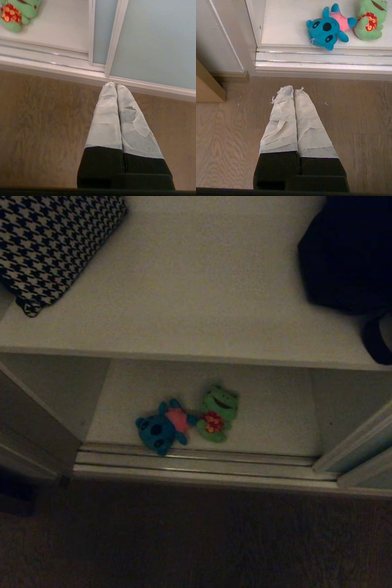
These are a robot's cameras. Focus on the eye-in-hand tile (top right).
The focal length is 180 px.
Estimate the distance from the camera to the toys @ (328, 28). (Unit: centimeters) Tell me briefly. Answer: The depth is 67.7 cm.
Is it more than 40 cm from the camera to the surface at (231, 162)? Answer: yes
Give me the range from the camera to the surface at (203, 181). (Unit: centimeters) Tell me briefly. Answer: The camera is 61.8 cm from the surface at (203, 181).
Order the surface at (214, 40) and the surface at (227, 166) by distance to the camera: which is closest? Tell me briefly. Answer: That would be the surface at (214, 40).
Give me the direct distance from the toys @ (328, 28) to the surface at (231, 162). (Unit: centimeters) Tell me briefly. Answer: Roughly 62.1 cm.
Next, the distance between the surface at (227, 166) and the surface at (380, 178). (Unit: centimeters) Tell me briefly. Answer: About 56.1 cm.
